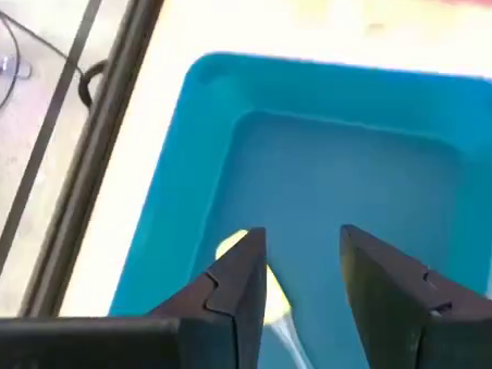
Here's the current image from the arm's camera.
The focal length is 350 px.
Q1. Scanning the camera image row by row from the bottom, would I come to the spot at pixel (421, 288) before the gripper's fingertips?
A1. yes

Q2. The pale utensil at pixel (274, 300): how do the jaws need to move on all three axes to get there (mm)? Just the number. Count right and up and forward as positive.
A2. [-6, -101, 94]

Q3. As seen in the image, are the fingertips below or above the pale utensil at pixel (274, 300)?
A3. above

